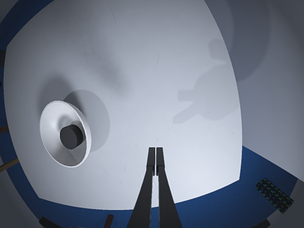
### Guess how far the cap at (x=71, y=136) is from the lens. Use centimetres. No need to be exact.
The cap at (x=71, y=136) sits about 19 centimetres away.

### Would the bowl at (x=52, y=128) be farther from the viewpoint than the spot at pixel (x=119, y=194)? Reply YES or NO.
NO.

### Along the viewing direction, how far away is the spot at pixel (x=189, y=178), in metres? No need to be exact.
The depth is 0.23 metres.

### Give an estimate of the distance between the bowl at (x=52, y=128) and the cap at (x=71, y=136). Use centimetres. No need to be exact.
6 centimetres

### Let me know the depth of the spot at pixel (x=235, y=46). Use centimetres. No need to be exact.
It's roughly 31 centimetres from the lens.

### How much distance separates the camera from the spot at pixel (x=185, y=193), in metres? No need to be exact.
It's 0.24 metres away.

